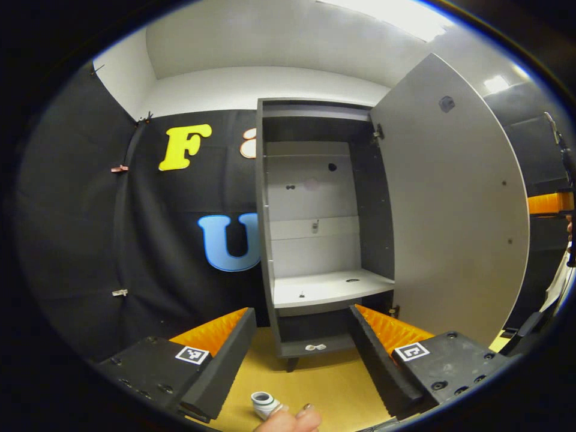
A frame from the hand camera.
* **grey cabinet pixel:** <311, 198>
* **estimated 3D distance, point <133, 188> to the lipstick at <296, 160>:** Not found
